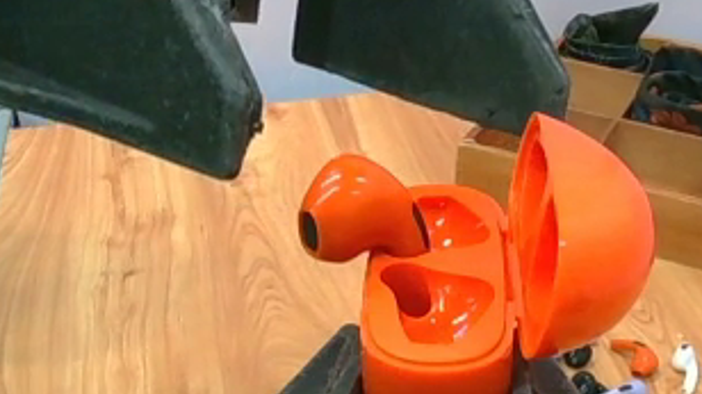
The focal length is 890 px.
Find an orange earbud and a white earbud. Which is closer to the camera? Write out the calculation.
Orange earbud: at (356, 210), depth ~ 12.0 cm
White earbud: at (684, 358), depth ~ 50.1 cm
Comparison: 12.0 < 50.1
Closer: orange earbud
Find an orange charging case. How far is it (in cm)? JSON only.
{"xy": [543, 274], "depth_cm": 11.7}
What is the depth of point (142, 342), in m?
0.497
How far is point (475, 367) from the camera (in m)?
0.110
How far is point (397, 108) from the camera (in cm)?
75.3
